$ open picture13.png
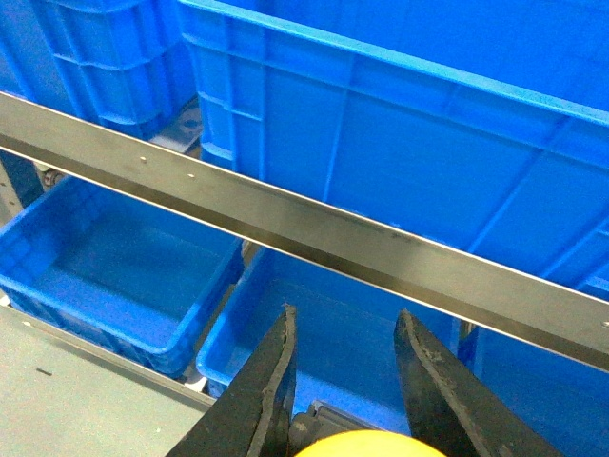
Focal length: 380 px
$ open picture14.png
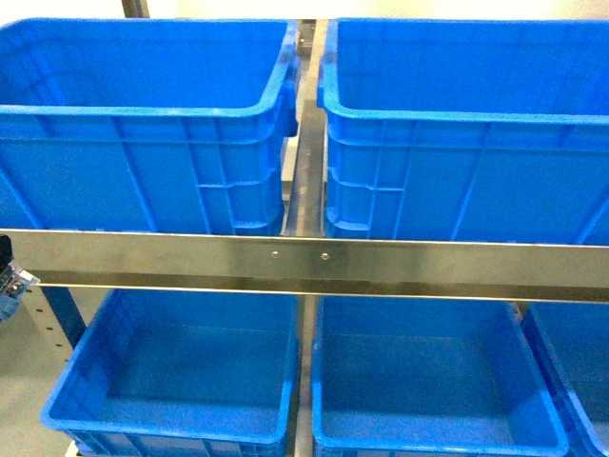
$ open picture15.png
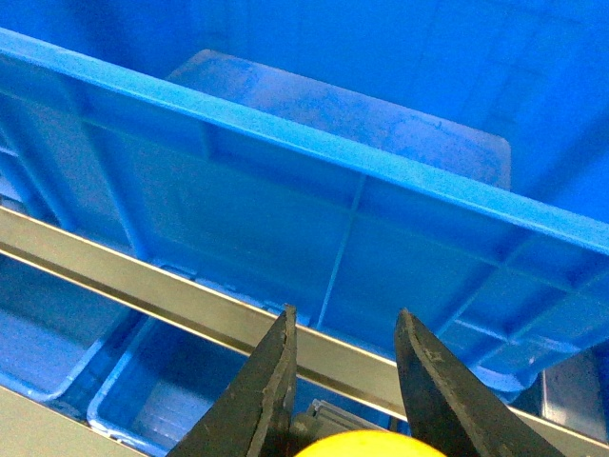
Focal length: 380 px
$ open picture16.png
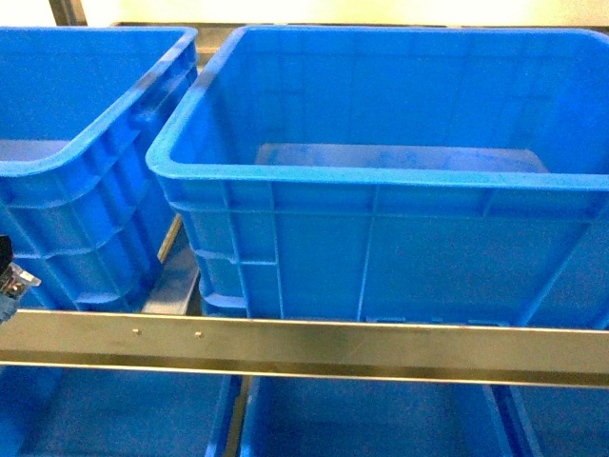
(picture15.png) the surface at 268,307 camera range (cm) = 26
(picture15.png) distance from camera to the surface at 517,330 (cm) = 19
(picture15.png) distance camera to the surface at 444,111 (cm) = 44
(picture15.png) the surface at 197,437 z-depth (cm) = 6
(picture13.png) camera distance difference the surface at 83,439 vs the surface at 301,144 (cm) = 52
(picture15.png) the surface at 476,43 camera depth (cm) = 38
